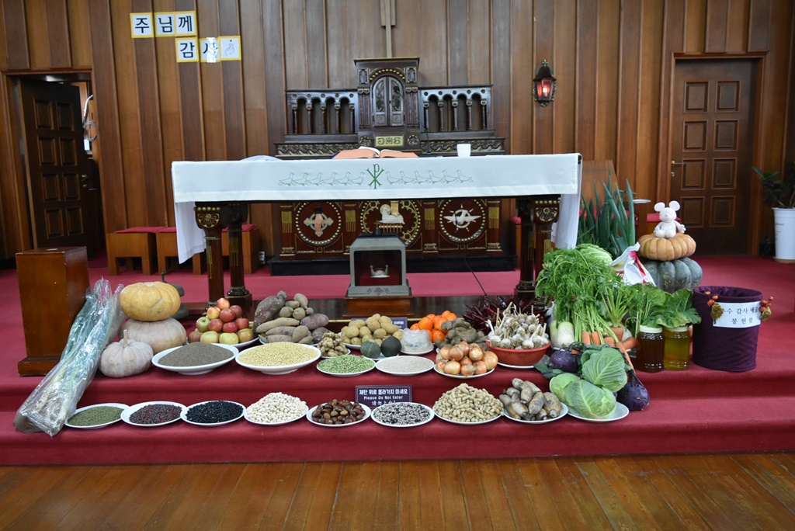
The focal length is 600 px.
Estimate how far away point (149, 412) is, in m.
2.455
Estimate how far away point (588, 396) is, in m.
2.350
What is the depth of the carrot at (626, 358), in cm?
270.5
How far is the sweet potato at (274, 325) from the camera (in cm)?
310.2
